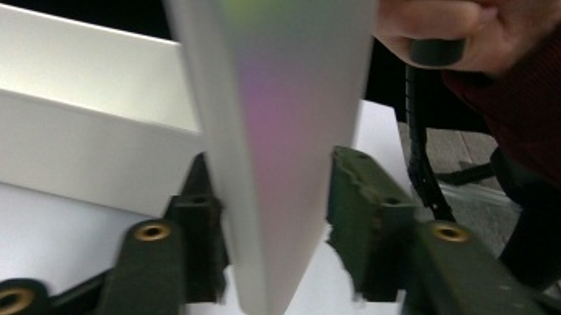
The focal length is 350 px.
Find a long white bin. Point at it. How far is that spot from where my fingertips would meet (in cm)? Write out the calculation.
Where the fingertips would meet: at (277, 188), depth ~ 11.4 cm
Long white bin: at (49, 105), depth ~ 19.2 cm
Forward = object depth - fingertip depth = 19.2 - 11.4 = 7.8 cm
Right of the fingertips ~ -11.8 cm
Down from the fingertips ~ -4.0 cm
Distance = sqrt(forward**2 + right**2 + down**2) = sqrt(7.8**2 + (-11.8)**2 + (-4.0)**2) = 14.7 cm
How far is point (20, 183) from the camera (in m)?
0.249
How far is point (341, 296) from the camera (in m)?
0.241
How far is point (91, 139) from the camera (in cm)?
20.6
